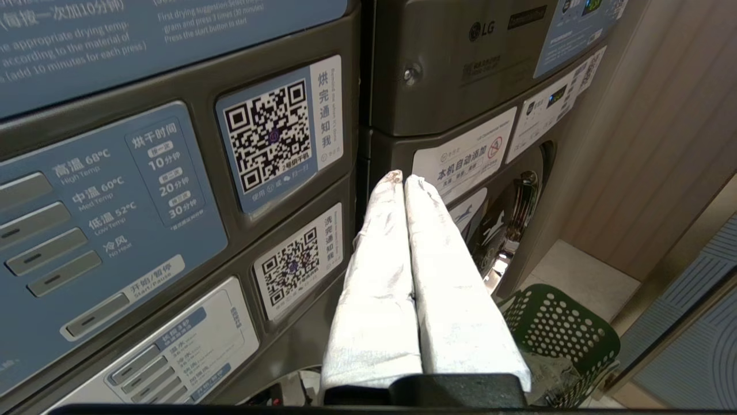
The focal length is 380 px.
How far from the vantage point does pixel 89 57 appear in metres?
0.15

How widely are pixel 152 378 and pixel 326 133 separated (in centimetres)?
20.9

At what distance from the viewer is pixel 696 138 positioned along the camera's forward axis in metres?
1.15

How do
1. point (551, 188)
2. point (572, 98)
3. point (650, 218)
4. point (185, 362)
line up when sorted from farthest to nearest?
point (650, 218)
point (551, 188)
point (572, 98)
point (185, 362)

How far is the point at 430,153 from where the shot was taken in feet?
1.35

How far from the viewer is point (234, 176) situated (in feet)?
0.77

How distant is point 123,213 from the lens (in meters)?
0.18

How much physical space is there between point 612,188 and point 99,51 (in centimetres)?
160.2

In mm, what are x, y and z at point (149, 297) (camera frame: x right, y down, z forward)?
(-128, 50, 219)

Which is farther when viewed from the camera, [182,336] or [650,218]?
[650,218]

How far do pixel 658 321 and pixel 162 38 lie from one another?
117.6 cm

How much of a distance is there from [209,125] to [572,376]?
48.24 inches

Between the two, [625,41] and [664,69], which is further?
[664,69]

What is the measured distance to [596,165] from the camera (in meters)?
1.38

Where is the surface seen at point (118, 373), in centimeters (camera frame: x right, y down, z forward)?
(-15.1, 9.8, 22.5)

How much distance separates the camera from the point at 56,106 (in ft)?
0.47

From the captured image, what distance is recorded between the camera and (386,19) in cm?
31.6

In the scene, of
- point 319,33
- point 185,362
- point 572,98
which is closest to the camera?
point 319,33

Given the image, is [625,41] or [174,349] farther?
[625,41]

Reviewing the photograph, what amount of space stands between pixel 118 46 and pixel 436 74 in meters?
0.26

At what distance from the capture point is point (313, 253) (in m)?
0.35

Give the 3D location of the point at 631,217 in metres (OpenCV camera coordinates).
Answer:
(0.980, 0.020, 1.390)

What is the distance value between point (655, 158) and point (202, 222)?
4.881 feet
